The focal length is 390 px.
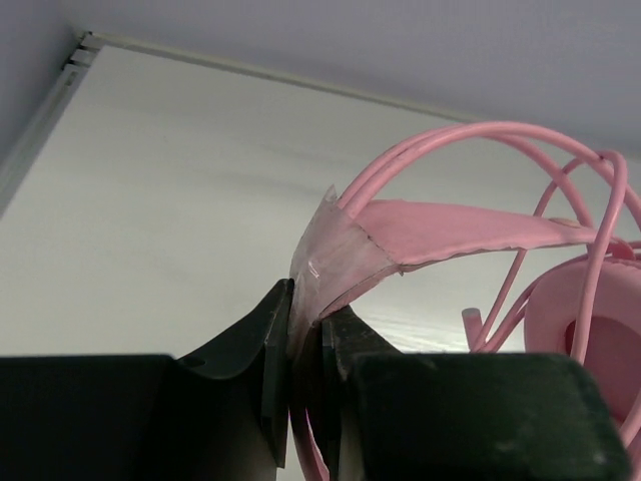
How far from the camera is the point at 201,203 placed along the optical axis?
444 mm

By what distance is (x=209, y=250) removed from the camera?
0.422m

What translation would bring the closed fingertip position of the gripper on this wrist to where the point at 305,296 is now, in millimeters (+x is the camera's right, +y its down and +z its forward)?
(1, -1, -33)

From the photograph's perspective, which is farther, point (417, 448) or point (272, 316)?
point (272, 316)

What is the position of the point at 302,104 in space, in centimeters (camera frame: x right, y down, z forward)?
(-2.7, -18.8, 52.2)

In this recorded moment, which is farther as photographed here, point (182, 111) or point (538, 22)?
point (182, 111)

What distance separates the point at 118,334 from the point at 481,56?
1.672ft

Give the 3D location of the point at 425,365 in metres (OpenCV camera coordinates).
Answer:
(0.009, 0.010, 0.033)

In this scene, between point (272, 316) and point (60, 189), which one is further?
point (60, 189)

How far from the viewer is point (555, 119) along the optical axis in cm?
53.4

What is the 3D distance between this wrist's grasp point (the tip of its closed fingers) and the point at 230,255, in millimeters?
289

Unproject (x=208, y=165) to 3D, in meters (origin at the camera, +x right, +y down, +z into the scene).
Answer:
(-0.136, -0.095, 0.465)

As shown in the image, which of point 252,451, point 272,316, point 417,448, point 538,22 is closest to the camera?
point 417,448

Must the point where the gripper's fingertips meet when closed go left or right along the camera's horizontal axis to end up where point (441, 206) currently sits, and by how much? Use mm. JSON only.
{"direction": "right", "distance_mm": 49}

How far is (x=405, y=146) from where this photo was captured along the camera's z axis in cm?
14.7

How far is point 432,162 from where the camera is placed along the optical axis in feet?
1.668

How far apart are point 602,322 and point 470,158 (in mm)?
377

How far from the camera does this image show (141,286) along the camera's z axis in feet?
1.305

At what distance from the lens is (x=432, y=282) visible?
0.439m

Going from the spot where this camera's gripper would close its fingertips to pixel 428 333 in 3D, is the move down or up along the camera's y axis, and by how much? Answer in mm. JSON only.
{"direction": "down", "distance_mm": 76}

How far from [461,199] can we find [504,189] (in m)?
0.065

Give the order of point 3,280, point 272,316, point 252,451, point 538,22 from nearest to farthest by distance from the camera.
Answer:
point 252,451 < point 272,316 < point 3,280 < point 538,22

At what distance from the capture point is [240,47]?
0.517m

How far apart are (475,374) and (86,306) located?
16.99 inches

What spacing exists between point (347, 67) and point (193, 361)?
51.9cm

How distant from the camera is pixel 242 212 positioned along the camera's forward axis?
445mm

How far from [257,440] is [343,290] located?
5.1 centimetres
